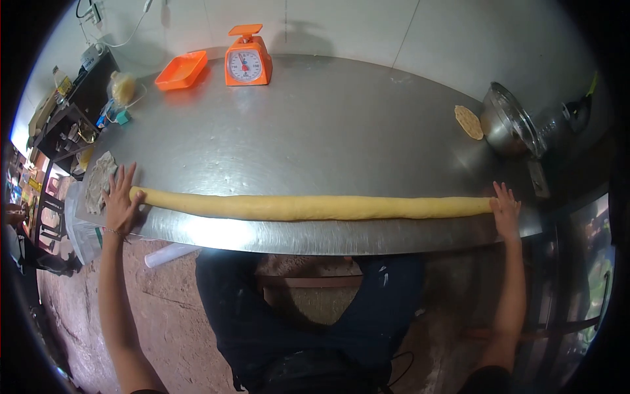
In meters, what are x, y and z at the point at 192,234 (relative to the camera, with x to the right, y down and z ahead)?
(-0.235, 0.069, 0.329)

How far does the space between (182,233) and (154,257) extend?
0.934 m

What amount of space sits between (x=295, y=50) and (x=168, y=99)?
428 mm

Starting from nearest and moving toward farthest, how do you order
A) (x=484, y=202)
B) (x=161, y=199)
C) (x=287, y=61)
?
(x=161, y=199), (x=484, y=202), (x=287, y=61)

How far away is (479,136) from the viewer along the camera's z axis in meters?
0.503

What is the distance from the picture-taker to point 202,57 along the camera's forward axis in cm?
42.9

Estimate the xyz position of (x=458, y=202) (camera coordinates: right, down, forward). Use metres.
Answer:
(0.315, 0.009, 0.366)

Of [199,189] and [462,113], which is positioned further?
[462,113]

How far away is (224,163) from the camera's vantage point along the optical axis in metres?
0.382

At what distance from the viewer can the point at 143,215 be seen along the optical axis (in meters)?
0.325

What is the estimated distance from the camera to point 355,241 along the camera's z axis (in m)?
0.360

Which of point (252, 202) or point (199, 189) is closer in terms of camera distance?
point (252, 202)

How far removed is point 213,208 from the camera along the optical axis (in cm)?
32.1

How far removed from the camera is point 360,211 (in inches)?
13.65

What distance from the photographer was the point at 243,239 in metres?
0.339

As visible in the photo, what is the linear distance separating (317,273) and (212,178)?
849mm

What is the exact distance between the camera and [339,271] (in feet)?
3.541

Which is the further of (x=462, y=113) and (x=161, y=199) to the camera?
(x=462, y=113)

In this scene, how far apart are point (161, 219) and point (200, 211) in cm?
11.5

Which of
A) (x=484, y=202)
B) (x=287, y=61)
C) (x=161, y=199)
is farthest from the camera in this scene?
(x=287, y=61)

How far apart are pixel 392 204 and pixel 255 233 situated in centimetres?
25.4

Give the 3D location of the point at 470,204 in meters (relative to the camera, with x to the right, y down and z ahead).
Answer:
(0.362, 0.017, 0.370)

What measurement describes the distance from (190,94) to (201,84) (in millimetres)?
48
